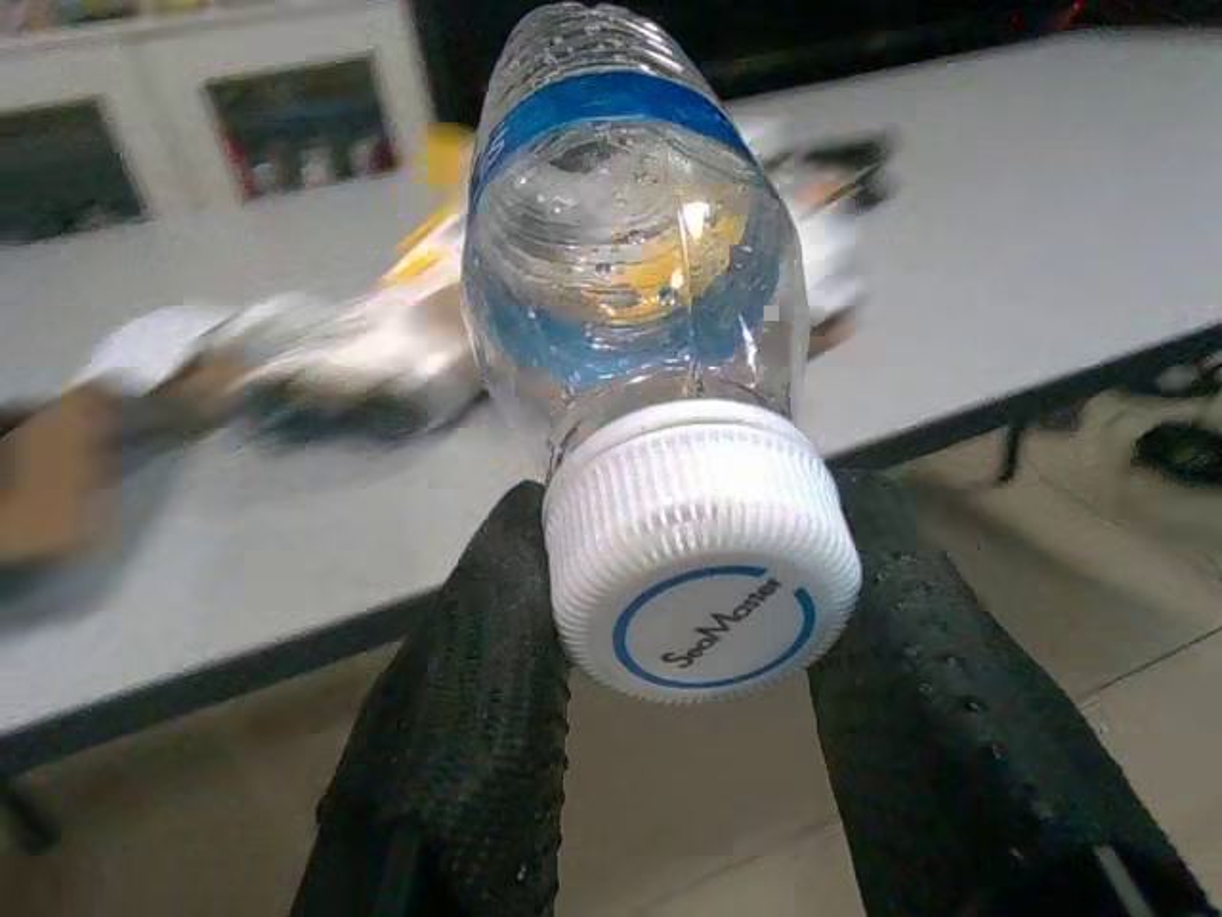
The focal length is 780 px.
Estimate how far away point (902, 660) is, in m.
0.064
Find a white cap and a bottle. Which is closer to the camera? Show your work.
White cap: at (701, 554), depth ≈ 6.5 cm
Bottle: at (638, 319), depth ≈ 9.6 cm
Depths: 6.5 < 9.6
Closer to the camera: white cap
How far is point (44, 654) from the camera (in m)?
0.253
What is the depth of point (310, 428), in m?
0.357
